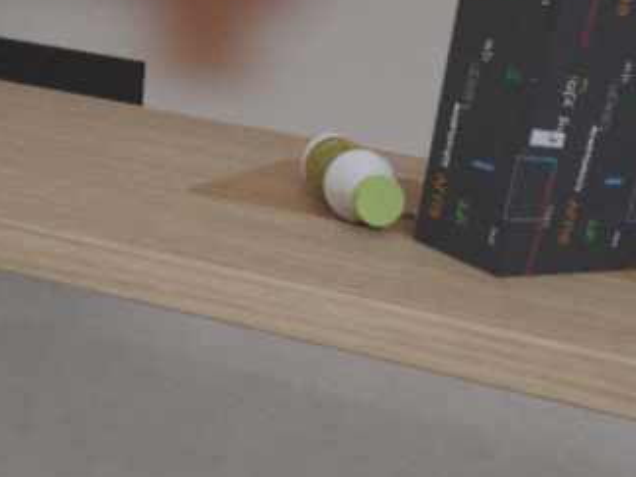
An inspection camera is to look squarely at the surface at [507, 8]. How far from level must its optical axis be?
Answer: 0°
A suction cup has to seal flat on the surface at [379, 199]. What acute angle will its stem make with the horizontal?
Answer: 0°
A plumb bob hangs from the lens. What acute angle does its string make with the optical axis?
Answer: 76°
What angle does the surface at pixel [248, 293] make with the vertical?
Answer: 0°
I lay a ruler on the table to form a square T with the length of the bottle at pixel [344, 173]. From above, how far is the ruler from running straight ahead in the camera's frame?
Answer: 78°
